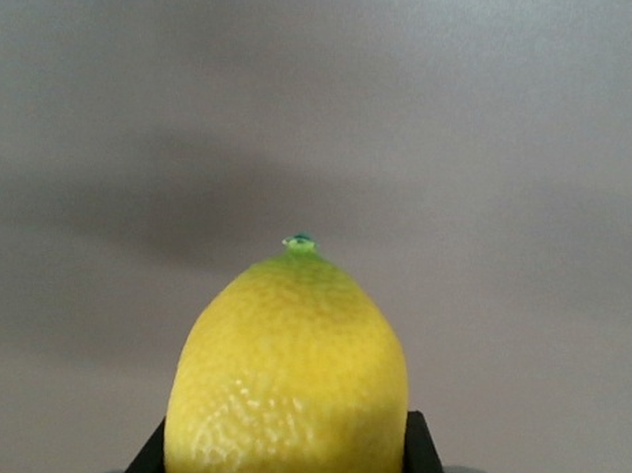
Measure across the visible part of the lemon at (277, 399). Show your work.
Actual span ≈ 5.7 cm
Edge pixels: (170, 399), (406, 399)
Span in the image = 406 − 170 = 236 px
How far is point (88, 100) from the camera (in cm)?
29.1
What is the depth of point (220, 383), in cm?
11.7
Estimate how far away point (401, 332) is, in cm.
34.7
